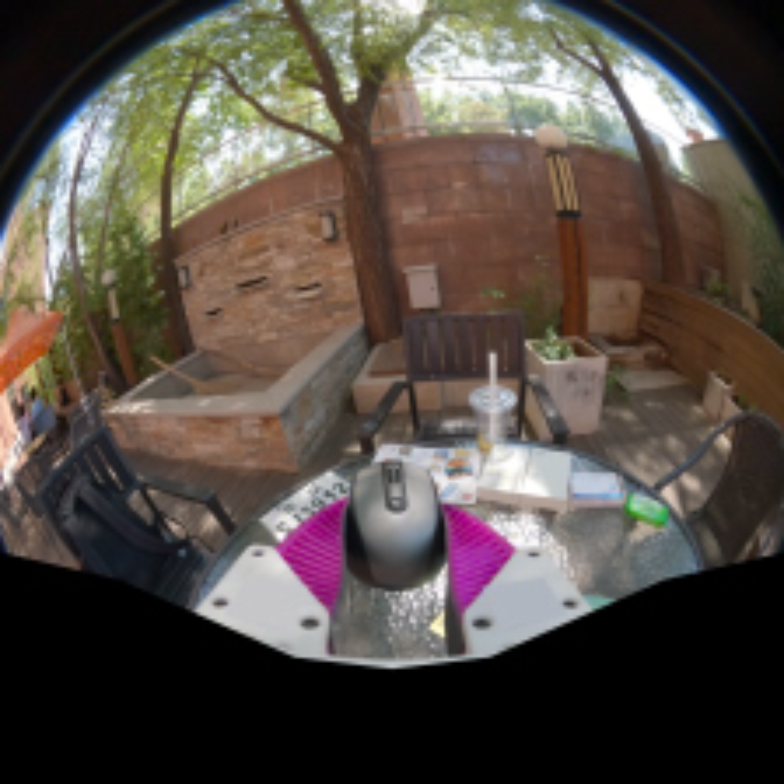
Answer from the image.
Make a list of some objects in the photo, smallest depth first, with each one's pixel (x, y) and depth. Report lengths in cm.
open book: [533, 477]; 44.7 cm
clear plastic cup: [491, 407]; 52.3 cm
black metal chair: [439, 348]; 119.6 cm
wooden lamp post: [561, 180]; 145.5 cm
white stone planter: [575, 386]; 153.8 cm
white utility box: [425, 292]; 309.4 cm

